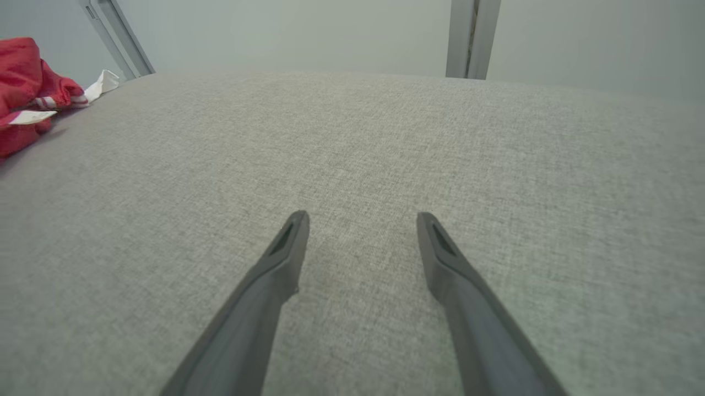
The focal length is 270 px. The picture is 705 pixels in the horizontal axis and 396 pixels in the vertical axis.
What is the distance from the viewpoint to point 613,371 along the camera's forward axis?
0.07 metres

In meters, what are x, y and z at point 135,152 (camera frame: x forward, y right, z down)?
(0.207, -0.169, -0.034)

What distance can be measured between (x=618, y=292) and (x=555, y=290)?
0.066 ft

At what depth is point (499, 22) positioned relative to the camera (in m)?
0.44

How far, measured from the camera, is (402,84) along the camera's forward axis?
0.23 meters

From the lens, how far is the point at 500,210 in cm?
11.8

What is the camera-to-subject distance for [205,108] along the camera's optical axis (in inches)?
9.92

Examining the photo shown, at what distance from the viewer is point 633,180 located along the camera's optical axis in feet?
0.40

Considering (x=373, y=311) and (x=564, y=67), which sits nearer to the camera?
(x=373, y=311)

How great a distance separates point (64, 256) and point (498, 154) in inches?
9.42

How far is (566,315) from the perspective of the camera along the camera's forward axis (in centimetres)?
8.5

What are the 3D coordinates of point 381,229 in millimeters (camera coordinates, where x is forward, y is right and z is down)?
(119, 13, 15)

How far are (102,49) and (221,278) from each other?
1.10m

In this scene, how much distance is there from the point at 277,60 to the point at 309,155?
617 mm

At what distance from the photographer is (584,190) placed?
0.395ft

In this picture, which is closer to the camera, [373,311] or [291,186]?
[373,311]
